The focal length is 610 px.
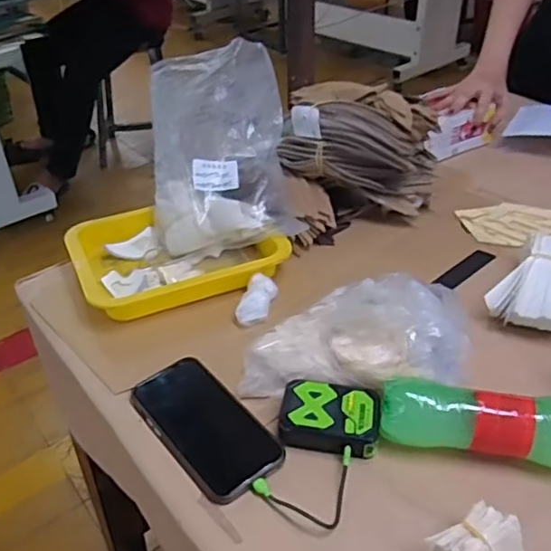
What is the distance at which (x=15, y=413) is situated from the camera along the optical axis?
148.5cm

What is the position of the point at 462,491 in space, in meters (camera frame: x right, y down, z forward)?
(0.158, 0.184, 0.526)

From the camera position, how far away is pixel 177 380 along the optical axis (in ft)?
2.009

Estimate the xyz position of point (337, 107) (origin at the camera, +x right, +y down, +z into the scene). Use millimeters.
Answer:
(78, -217, 797)

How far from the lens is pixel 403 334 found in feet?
1.966

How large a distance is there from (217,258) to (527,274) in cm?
36.2

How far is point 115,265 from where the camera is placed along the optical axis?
0.782 m

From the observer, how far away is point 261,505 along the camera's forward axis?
511 millimetres

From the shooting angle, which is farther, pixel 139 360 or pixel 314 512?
pixel 139 360

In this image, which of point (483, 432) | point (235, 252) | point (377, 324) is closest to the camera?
point (483, 432)

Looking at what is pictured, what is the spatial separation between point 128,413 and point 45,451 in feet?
3.014

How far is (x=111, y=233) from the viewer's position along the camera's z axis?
800mm

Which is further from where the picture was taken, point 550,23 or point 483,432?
point 550,23

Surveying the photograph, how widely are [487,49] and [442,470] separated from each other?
2.522 feet

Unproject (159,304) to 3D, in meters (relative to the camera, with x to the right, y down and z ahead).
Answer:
(-0.139, 0.035, 0.715)

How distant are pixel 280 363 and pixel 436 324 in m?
0.159

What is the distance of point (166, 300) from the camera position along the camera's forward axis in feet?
2.355

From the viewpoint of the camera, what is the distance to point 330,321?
2.158 ft

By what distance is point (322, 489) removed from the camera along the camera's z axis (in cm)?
52.1

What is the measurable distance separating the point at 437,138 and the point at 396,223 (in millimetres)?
209

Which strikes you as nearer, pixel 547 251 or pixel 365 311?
pixel 365 311

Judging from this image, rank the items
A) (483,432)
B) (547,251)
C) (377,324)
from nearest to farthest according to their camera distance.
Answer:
(483,432) → (377,324) → (547,251)

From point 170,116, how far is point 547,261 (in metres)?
0.490
